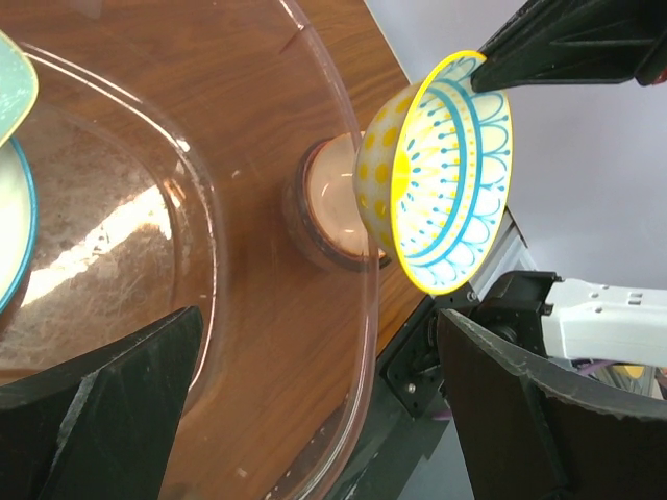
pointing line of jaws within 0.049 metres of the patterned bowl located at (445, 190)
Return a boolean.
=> False
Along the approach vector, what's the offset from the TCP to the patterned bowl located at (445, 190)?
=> Approximately 11 centimetres.
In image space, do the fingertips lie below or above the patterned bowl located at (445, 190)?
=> Below.
